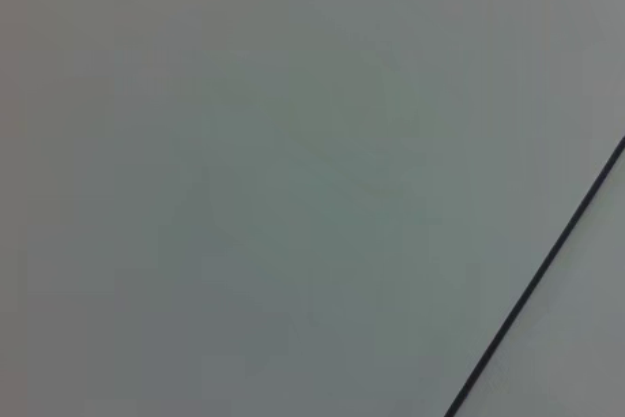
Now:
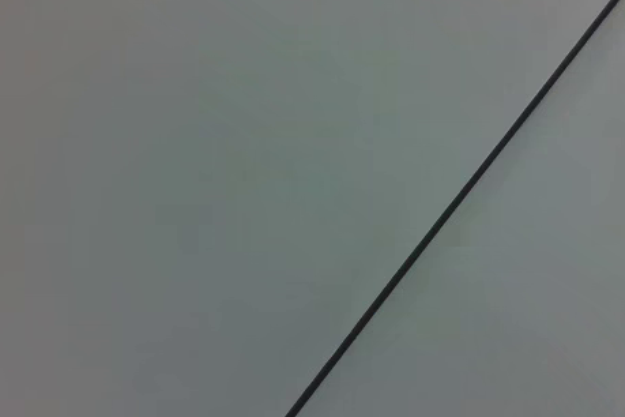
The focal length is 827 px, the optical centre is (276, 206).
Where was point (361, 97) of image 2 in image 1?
[411, 210]
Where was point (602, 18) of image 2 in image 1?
out of view
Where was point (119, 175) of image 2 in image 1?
[181, 307]
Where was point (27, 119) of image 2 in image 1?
[91, 260]
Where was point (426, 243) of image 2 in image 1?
[492, 352]
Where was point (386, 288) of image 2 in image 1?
[455, 402]
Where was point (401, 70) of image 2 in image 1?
[448, 179]
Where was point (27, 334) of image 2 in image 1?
out of view
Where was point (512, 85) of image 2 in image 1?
[562, 185]
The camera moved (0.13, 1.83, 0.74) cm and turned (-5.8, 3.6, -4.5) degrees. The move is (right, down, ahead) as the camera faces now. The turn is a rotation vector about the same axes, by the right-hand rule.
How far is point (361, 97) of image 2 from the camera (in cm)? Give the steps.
Match in image 1: (411, 210)
Lens distortion: small
Corrected for the turn = (411, 210) rotated by (5.8, -3.6, 4.5) degrees = (361, 135)
Disparity in y = 135 - 97 = 38 px
Pixels from centre = 135 - 206 = -71 px
Depth = (focal length * move down - pixels from centre * move ahead) / disparity = (827 * 1.83 - (-71) * 0.74) / 38 = (1513.41 - (-52.54)) / 38 = 1565.95 / 38 = 41.2 cm
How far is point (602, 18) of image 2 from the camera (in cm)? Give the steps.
Match in image 1: out of view, so can't triangulate
Estimated depth: about 44.8 cm
